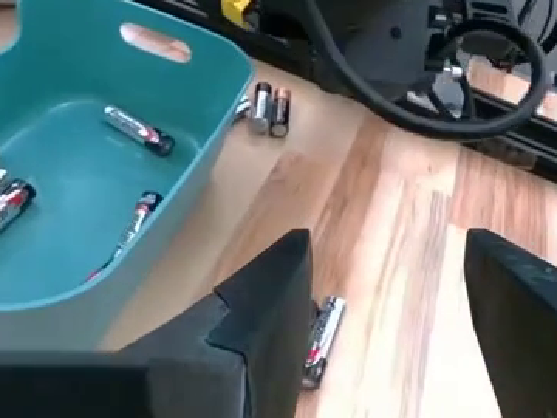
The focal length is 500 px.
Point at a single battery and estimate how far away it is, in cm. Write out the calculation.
Location: (324, 336)
Endpoints: (310, 389), (333, 296)
Span in the image = √((333 - 310)² + (389 - 296)²) = 96 px
True span ≈ 4.8 cm
Distance = focal length · true span / span in the image = 500 · 4.8 / 96 = 25.0 cm
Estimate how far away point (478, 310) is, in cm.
9.7
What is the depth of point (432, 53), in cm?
24.1
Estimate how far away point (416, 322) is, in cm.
29.2
